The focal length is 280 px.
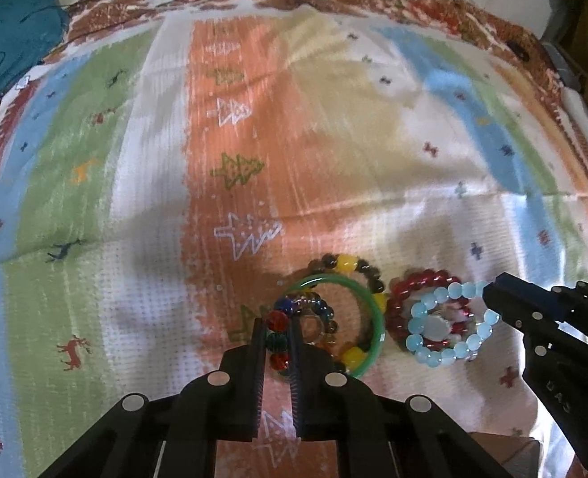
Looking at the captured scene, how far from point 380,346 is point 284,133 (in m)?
0.185

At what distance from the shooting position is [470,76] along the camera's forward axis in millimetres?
362

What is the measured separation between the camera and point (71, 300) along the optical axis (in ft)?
0.464

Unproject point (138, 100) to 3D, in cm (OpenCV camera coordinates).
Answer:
(-16.2, -15.2, 23.3)

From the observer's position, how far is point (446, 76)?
0.331m

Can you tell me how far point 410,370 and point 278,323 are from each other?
108mm

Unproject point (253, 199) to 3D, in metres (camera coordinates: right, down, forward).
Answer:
(-0.029, -0.029, 0.198)

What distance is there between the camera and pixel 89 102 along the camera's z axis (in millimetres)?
232

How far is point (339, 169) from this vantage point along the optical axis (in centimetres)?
21.4

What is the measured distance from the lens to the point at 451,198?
21.5 centimetres

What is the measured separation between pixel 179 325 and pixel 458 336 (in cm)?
19.2

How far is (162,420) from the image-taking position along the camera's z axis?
5.6 centimetres

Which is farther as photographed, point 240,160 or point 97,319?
point 240,160

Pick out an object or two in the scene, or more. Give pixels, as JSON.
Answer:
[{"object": "multicolour bead bracelet", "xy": [278, 320]}, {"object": "yellow-and-dark bead bracelet", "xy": [344, 261]}, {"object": "light blue bracelet", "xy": [441, 296]}, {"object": "green bangle", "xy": [376, 323]}]

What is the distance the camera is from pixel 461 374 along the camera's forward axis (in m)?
0.163

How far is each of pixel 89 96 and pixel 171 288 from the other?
284mm

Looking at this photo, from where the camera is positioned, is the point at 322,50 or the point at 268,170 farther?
the point at 322,50

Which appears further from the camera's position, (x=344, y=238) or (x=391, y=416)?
(x=344, y=238)
